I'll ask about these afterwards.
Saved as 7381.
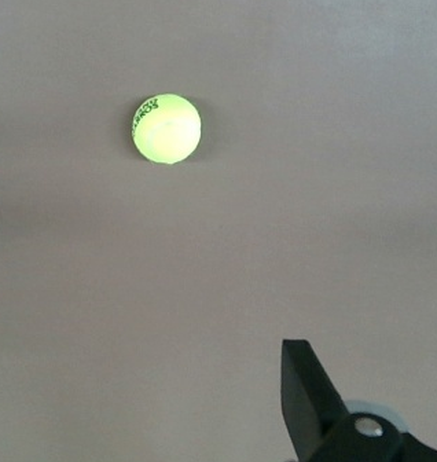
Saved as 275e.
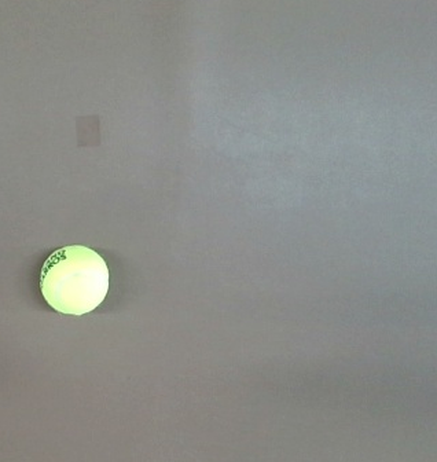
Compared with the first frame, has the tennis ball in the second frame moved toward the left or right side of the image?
Left.
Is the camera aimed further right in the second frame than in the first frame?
Yes.
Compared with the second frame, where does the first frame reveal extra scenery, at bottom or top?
Bottom.
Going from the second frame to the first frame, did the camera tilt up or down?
Down.
